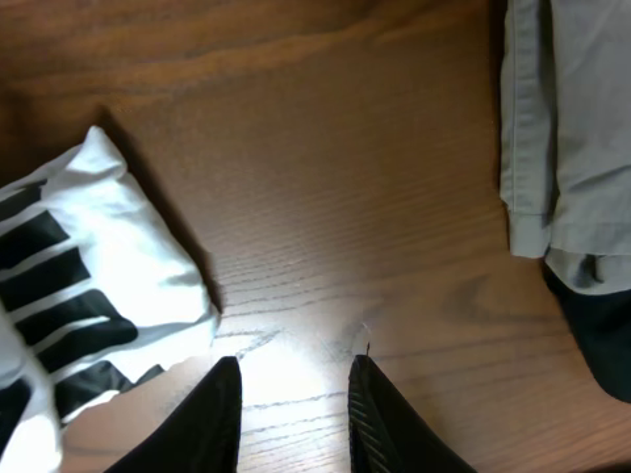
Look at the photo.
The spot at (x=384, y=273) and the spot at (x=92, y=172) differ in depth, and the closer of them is the spot at (x=92, y=172).
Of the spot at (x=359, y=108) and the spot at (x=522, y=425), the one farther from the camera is the spot at (x=522, y=425).
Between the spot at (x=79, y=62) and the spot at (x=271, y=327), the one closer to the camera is the spot at (x=79, y=62).
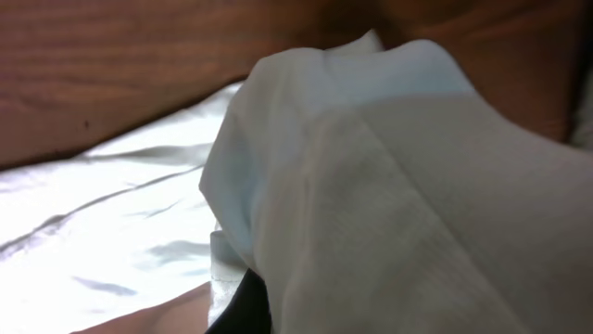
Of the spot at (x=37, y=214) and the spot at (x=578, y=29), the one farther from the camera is the spot at (x=37, y=214).
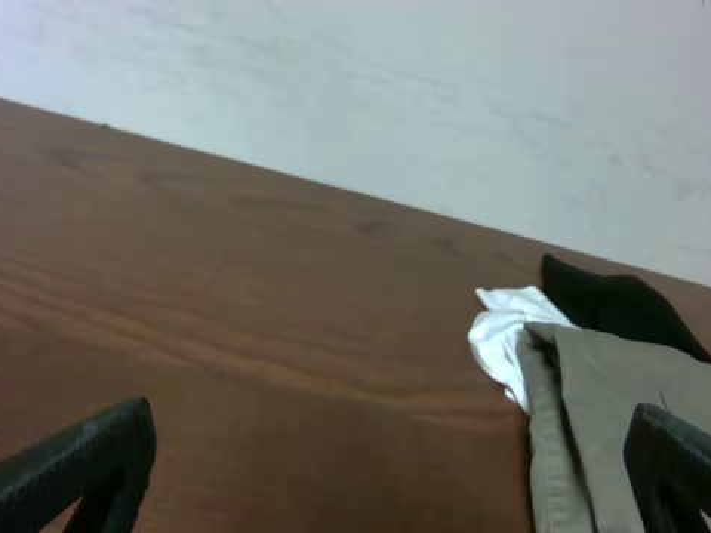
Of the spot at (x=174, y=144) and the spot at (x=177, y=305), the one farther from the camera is the spot at (x=174, y=144).
